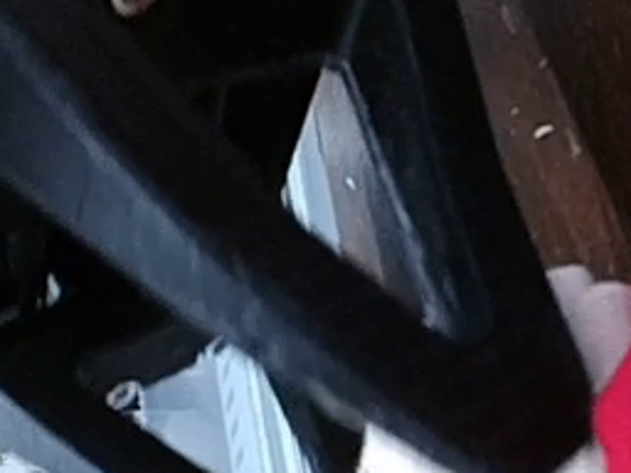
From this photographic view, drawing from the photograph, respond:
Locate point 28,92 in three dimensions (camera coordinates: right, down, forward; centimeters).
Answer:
(-2.6, -1.3, 7.1)

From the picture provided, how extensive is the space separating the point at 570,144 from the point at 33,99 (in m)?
0.07

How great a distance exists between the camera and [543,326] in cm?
7.9

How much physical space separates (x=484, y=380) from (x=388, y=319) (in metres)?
0.01

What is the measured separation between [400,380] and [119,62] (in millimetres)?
37

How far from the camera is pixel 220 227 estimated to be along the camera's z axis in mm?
71

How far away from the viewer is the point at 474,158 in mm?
87

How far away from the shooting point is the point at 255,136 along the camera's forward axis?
132 millimetres

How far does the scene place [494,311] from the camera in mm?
78

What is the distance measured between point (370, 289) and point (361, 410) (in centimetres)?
1.1

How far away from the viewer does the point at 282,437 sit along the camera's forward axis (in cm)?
24.3

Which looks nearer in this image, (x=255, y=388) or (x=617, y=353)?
(x=617, y=353)

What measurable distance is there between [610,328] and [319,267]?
3.1cm

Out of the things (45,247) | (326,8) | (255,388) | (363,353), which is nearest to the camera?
(363,353)

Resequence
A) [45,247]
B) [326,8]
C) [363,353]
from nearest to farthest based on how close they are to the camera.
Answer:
[363,353] < [326,8] < [45,247]

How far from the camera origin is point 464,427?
71 millimetres

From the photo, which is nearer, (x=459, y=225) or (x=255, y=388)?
(x=459, y=225)

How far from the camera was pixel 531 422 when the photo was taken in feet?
0.24

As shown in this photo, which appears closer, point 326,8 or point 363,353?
point 363,353

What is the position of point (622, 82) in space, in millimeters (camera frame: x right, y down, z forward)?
(36, -19, 94)

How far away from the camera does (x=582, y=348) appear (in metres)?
0.08

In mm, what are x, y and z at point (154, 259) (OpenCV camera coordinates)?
(-15, 2, 74)
